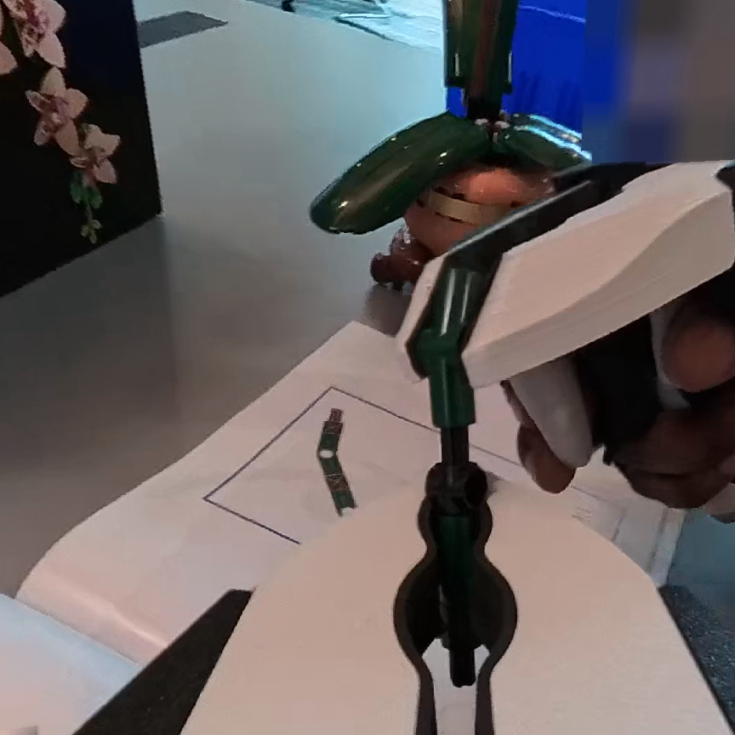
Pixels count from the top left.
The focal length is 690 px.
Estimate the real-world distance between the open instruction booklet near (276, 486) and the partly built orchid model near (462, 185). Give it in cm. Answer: Roughly 15.3cm
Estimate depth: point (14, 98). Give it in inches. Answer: Roughly 12.7in
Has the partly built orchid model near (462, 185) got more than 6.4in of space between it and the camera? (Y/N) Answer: Y
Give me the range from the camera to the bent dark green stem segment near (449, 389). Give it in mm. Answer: Roughly 110mm
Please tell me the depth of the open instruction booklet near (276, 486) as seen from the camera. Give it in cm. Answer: Roughly 25.2cm
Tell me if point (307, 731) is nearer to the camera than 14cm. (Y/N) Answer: Y
